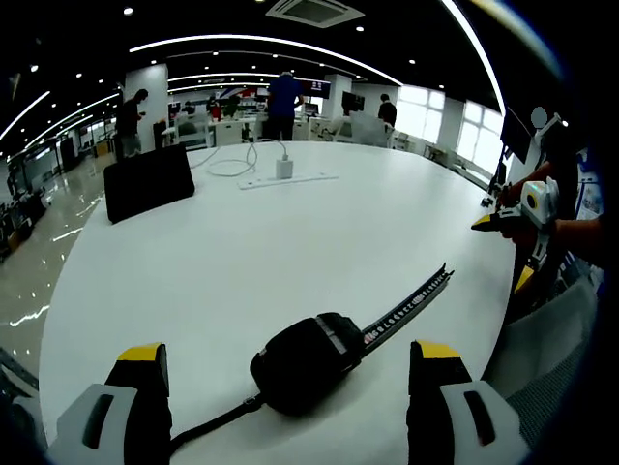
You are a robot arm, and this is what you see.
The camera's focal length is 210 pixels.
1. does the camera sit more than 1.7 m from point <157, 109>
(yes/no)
Yes.
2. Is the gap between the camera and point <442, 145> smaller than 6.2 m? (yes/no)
Yes.
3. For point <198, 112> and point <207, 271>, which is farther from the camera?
point <198, 112>
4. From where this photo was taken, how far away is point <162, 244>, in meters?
0.29
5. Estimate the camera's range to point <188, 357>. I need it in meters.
0.16
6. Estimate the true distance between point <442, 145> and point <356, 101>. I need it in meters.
2.71
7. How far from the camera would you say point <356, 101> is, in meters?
3.05
